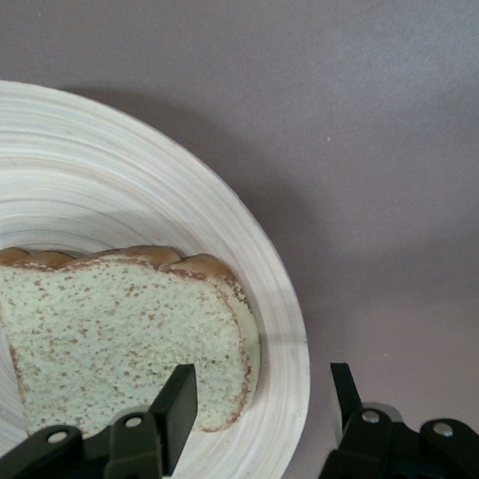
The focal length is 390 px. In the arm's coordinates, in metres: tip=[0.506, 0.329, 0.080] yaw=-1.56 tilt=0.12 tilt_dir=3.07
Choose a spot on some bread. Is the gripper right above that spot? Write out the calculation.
Bread: at (100, 326)
Going straight down, the gripper lands at: (267, 333)
Gap right in the picture ~ -0.092 m
Gap up in the picture ~ 0.003 m
Picture right, in the arm's axes = (cos(yaw), sin(yaw)) = (cos(-1.56), sin(-1.56)) = (0.011, -1.000)
Picture up, in the arm's axes = (-sin(yaw), cos(yaw)) = (1.000, 0.011)
Move = gap right * picture right + gap up * picture up = -0.092 * (0.011, -1.000) + 0.003 * (1.000, 0.011) = (0.002, 0.092) m
New position = tip + move = (0.506, 0.329) + (0.002, 0.092) = (0.508, 0.421) m
Length of the move = sqrt(0.002**2 + 0.092**2) = 0.092 m
Lined up (within 0.02 m)? 0.092 >= 0.02, so no
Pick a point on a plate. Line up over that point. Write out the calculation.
Plate: at (69, 175)
Going straight down, the gripper lands at: (267, 333)
Gap right in the picture ~ -0.100 m
Gap up in the picture ~ 0.085 m
Picture right, in the arm's axes = (cos(yaw), sin(yaw)) = (cos(-1.56), sin(-1.56)) = (0.011, -1.000)
Picture up, in the arm's axes = (-sin(yaw), cos(yaw)) = (1.000, 0.011)
Move = gap right * picture right + gap up * picture up = -0.100 * (0.011, -1.000) + 0.085 * (1.000, 0.011) = (0.084, 0.101) m
New position = tip + move = (0.506, 0.329) + (0.084, 0.101) = (0.590, 0.430) m
Length of the move = sqrt(0.084**2 + 0.101**2) = 0.131 m
Lined up already (within 0.02 m)? 0.131 >= 0.02, so no
